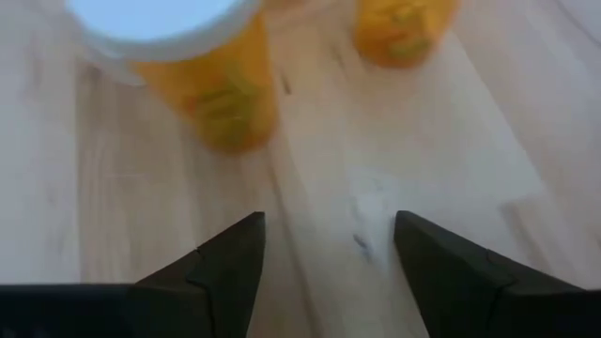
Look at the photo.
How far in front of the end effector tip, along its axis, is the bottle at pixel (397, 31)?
37 mm.
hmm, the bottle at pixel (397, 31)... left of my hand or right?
Right.
